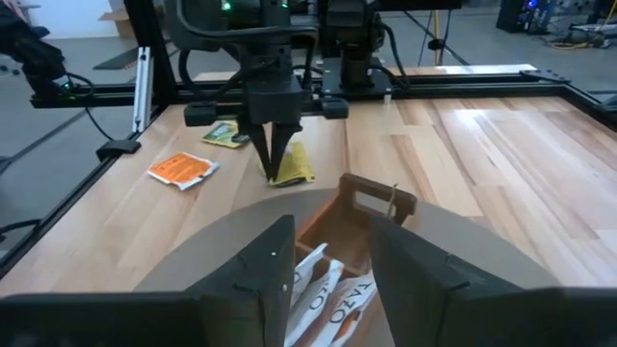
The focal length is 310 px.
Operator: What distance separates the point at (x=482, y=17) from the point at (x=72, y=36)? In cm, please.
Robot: about 613.8 centimeters
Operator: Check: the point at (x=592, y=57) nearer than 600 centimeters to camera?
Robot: yep
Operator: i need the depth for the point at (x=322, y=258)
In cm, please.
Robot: about 20.1 centimeters
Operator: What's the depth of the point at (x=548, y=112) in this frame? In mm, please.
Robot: about 506 millimeters
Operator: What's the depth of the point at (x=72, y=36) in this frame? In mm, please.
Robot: about 4178 millimeters
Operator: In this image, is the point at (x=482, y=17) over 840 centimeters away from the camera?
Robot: nope
